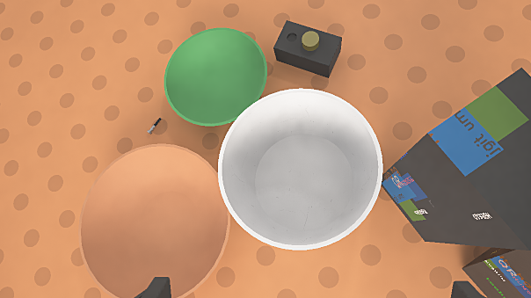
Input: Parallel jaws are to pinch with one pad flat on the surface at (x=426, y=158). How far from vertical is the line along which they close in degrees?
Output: roughly 90 deg
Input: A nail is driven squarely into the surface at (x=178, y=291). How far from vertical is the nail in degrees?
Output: roughly 57 deg
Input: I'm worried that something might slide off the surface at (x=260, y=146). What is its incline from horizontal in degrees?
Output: roughly 74 deg
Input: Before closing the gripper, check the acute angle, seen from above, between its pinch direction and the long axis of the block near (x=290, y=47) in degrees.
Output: roughly 23 deg
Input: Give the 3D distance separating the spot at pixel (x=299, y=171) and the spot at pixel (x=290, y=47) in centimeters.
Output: roughly 14.4 centimeters
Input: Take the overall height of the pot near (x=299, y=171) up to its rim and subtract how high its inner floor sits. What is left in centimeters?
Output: roughly 8.6 centimeters
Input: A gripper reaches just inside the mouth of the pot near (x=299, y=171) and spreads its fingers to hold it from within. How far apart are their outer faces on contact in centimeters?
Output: roughly 13.5 centimeters
